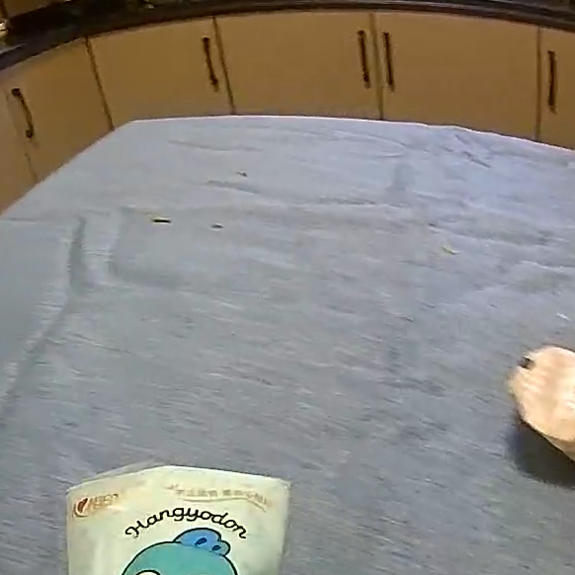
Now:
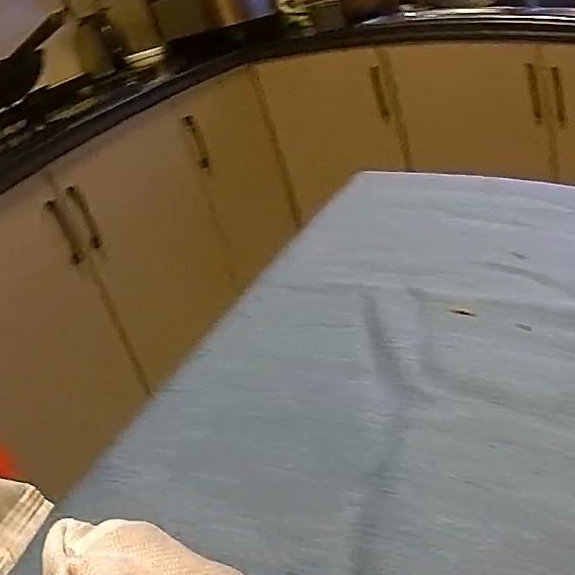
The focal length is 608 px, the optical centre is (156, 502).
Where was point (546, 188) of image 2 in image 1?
[301, 120]
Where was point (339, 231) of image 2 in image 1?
[83, 170]
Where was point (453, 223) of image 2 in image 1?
[191, 154]
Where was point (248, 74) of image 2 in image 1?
[83, 47]
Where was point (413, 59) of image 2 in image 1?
[243, 29]
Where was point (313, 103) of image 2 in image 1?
[145, 73]
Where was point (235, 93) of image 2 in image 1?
[66, 65]
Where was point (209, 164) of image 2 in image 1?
[34, 134]
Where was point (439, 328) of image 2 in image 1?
[133, 234]
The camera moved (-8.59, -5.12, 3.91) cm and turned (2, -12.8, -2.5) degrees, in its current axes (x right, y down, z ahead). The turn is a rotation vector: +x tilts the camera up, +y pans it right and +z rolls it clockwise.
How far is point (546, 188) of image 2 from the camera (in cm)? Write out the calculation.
Match in image 1: (301, 120)
Lens distortion: too large to triangulate
Depth by eye ~ 37.4 cm
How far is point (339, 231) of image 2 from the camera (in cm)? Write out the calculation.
Match in image 1: (83, 170)
Lens distortion: too large to triangulate
Depth by eye ~ 40.9 cm
